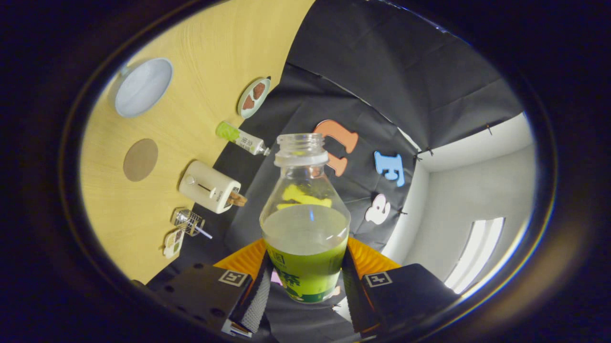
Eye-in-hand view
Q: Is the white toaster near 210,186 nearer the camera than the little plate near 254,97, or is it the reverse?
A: The white toaster
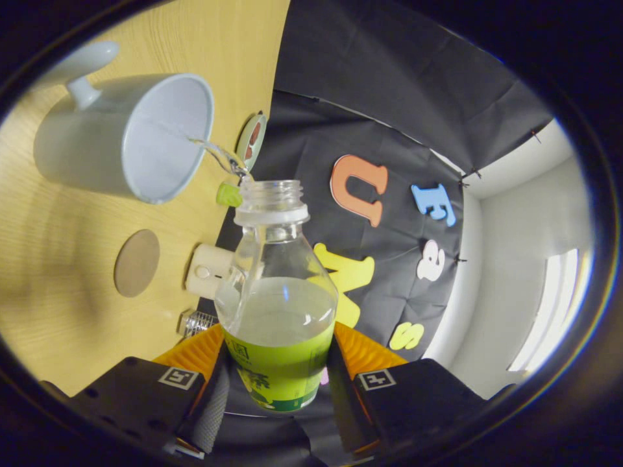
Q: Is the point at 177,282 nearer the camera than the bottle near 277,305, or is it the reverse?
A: The bottle near 277,305
